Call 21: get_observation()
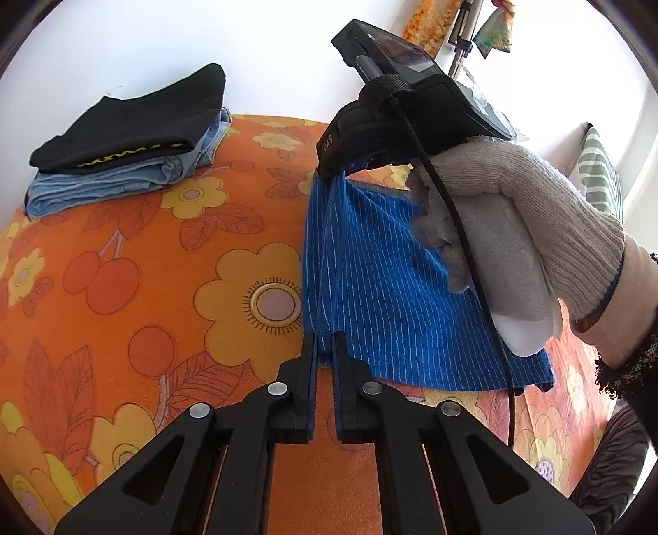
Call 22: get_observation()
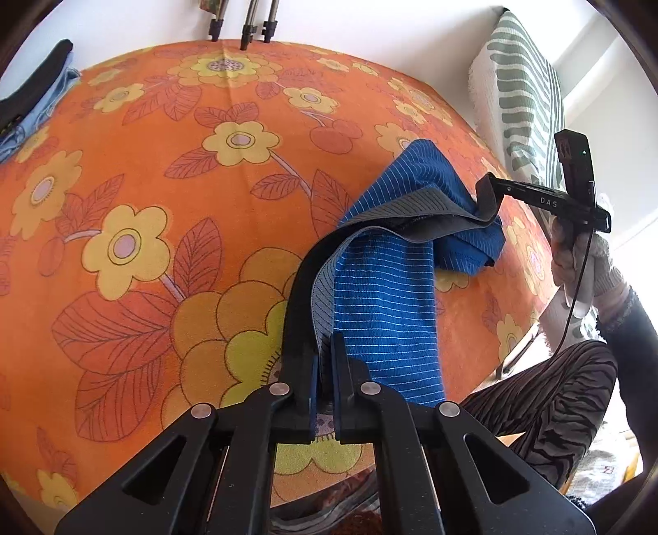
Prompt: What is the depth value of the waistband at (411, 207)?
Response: Close to 15.9cm.

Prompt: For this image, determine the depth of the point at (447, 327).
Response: The camera is 18.4cm from the point at (447, 327).

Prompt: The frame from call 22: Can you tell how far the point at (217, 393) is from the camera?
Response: I'd estimate 11.5cm.

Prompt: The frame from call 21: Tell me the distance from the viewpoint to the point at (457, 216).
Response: Looks like 11.4cm.

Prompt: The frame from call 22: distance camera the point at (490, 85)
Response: About 39.9cm from the camera.

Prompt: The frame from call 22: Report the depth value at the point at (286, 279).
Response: Somewhere near 15.5cm.

